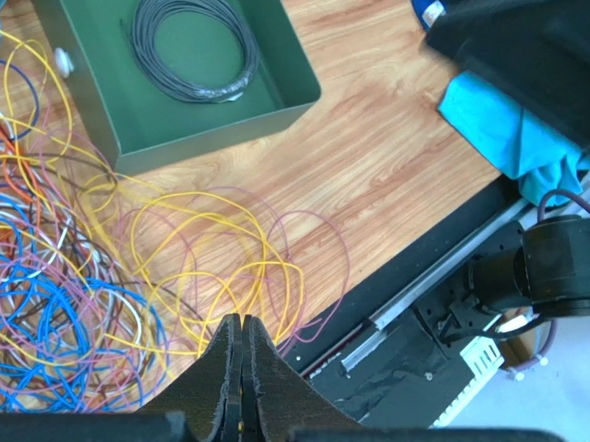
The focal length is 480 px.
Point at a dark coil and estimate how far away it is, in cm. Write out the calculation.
Position in the image: (199, 95)
Endpoints: (132, 51), (258, 51)
Apparent size = 258 - 132 = 126 px
Real size ≈ 12.1 cm
Depth = focal length · real size / apparent size = 480 · 12.1 / 126 = 46.1 cm
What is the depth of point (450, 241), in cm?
55.1
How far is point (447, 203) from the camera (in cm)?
53.9
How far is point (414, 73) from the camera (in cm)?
56.0
